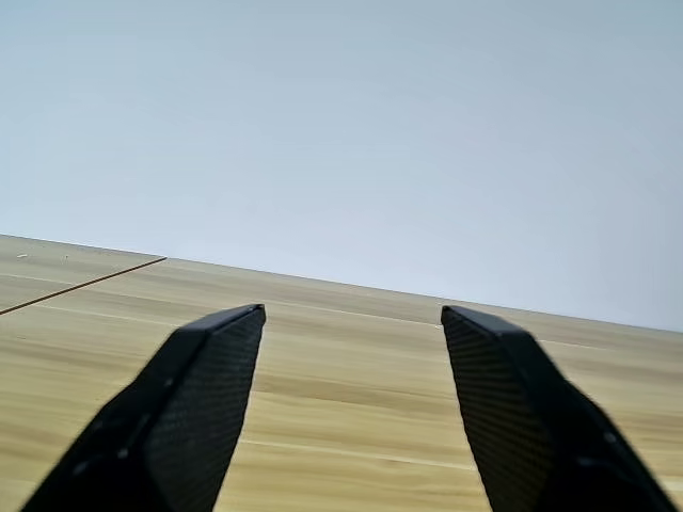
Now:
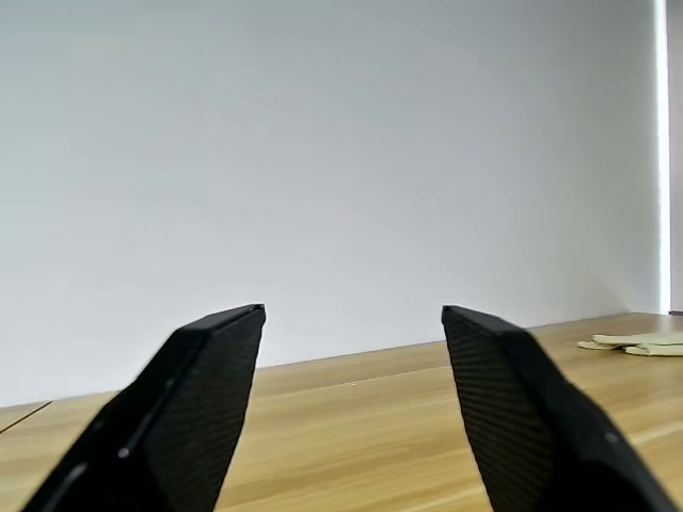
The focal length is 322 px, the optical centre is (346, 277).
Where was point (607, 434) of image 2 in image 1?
on the gripper
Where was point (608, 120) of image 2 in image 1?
out of view
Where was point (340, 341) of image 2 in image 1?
[430, 280]
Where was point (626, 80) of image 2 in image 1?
out of view
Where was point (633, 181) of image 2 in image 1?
out of view
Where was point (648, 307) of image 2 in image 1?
out of view
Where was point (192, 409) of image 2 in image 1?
on the gripper
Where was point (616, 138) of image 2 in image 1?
out of view
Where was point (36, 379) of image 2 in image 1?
[154, 228]
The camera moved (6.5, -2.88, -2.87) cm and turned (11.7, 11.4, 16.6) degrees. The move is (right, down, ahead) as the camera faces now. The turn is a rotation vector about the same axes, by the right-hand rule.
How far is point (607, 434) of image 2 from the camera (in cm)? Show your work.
In image 1: it moves with the camera, so can't triangulate
Estimated depth ≈ 4.9 cm
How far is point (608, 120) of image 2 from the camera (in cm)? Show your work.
In image 1: out of view, so can't triangulate
Estimated depth ≈ 79.2 cm
